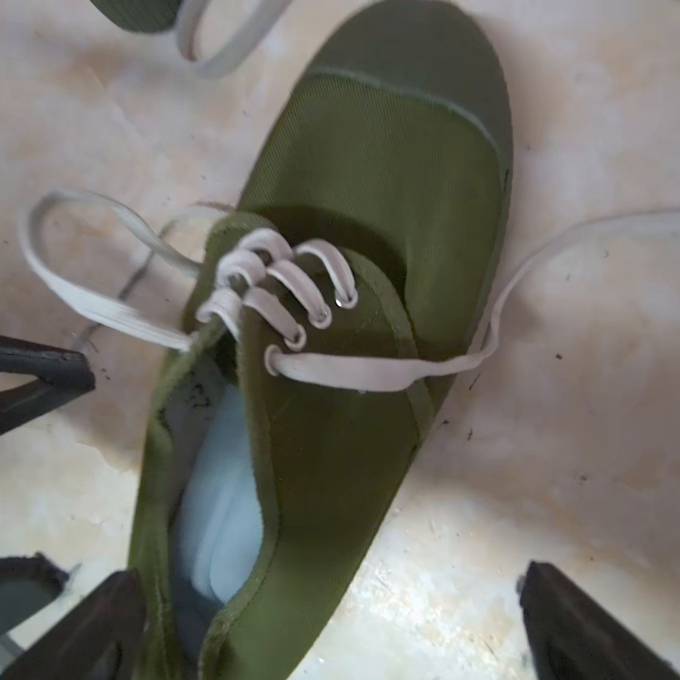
Of the gripper's left or right sides in the wrist camera view, which one lacks the grey-blue insole @ (214, 529)? right
Scanning this photo from bottom to top, which of the shoe @ (301, 392) or the grey-blue insole @ (214, 529) do you reach last? the shoe
If the photo is trimmed a little at a time from the bottom, which of the shoe @ (301, 392) or the grey-blue insole @ (214, 529) gets cut off first? the grey-blue insole
